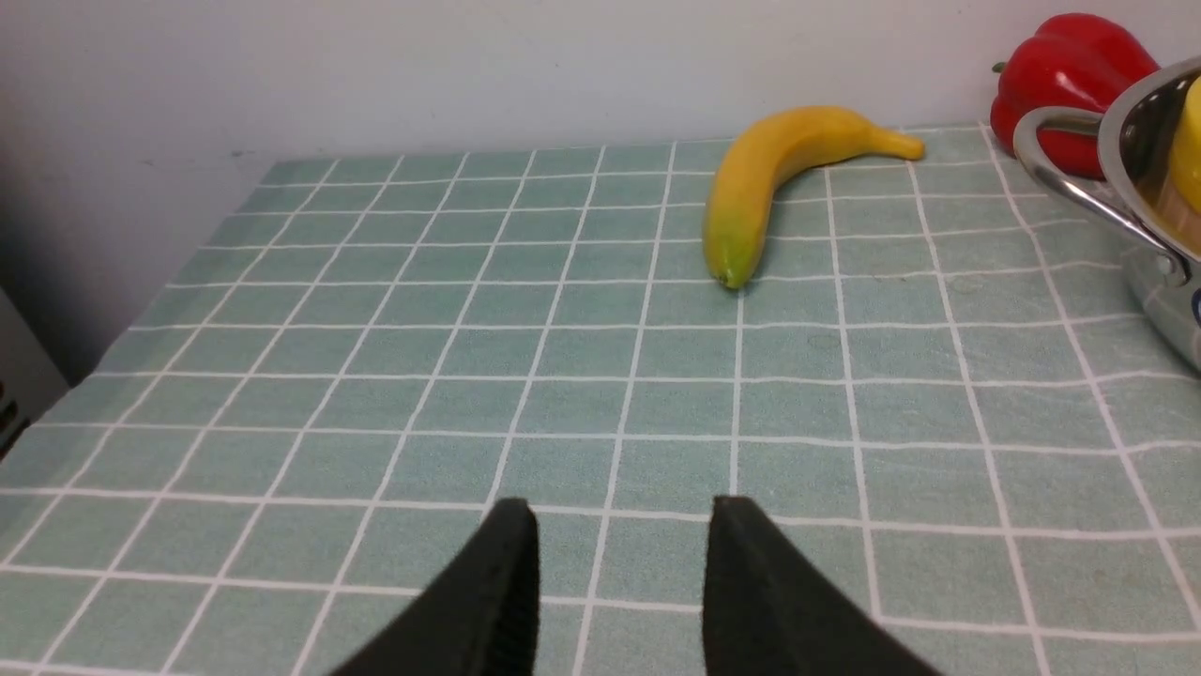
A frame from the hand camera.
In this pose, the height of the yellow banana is 3.5 cm.
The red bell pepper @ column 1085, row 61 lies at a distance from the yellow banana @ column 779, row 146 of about 15.9 cm.
